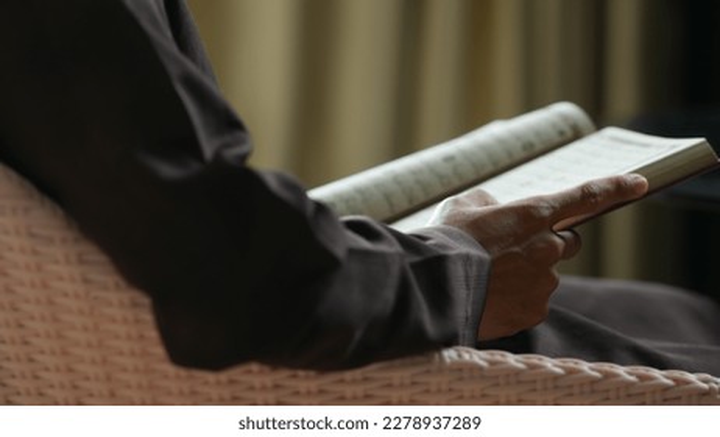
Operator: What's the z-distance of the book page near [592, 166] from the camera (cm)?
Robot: 124.4
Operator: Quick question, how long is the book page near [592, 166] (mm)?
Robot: 225
